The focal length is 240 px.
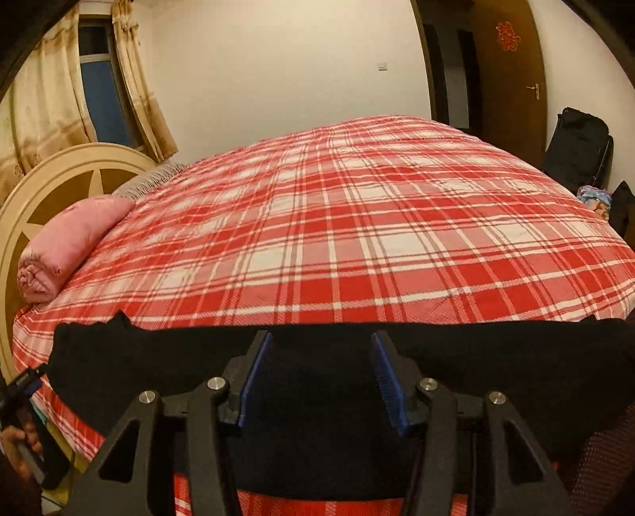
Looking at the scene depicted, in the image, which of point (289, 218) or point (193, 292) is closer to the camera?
point (193, 292)

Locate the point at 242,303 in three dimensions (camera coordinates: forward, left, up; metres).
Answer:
(0.256, 0.085, -0.033)

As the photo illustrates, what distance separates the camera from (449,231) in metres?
0.28

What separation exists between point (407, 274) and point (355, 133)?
89.5cm

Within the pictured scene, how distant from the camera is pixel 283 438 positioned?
130 mm

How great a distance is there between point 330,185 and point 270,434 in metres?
0.44

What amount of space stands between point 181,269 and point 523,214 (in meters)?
0.56

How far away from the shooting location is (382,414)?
0.13 m

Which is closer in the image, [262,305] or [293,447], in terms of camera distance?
[293,447]

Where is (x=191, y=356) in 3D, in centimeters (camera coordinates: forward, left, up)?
(18.8, 11.5, -7.5)

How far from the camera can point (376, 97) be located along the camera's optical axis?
177.7cm

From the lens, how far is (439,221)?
30.1 centimetres

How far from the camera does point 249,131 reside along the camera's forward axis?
1.75 meters

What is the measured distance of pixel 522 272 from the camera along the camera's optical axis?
0.657 feet

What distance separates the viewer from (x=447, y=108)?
2883mm

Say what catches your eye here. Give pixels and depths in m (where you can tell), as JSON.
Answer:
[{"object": "black pants", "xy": [326, 404], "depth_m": 0.144}, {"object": "curtained window", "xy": [103, 83]}, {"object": "brown door", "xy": [511, 70]}]

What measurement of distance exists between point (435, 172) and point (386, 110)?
1.97 metres

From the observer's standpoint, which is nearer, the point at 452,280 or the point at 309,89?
the point at 452,280
